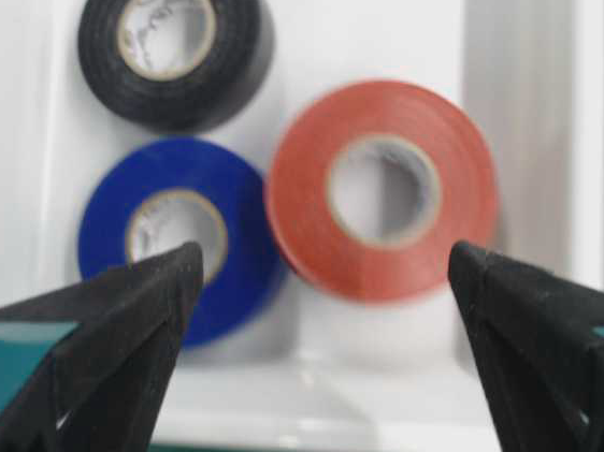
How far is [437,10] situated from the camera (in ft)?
0.804

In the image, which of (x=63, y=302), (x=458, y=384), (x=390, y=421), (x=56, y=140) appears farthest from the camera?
(x=56, y=140)

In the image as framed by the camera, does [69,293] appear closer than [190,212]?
Yes

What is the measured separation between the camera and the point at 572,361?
9.8 centimetres

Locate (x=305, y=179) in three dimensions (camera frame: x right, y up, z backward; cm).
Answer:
(0.1, 1.5, -21.6)

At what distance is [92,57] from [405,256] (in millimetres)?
134

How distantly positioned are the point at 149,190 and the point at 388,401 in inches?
4.26

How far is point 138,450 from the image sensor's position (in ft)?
0.423

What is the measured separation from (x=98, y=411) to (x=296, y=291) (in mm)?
121

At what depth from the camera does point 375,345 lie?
9.34 inches

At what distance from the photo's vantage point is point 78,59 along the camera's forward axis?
0.250 meters

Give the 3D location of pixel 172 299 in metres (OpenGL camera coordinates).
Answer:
(-0.027, -0.015, -0.143)

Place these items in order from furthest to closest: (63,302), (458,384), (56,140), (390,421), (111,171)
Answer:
(56,140)
(111,171)
(458,384)
(390,421)
(63,302)

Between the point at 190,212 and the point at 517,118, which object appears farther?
the point at 190,212

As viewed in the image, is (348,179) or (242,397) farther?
(348,179)

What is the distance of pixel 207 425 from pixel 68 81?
0.486 ft

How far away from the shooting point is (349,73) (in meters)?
0.249

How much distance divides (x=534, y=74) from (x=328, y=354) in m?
0.117

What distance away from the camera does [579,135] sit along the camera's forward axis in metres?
0.191

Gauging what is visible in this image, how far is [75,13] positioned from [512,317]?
0.732 feet

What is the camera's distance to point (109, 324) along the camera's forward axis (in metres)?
0.111

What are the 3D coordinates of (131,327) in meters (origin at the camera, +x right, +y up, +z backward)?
(-0.030, -0.018, -0.121)

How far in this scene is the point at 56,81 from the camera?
0.890 ft
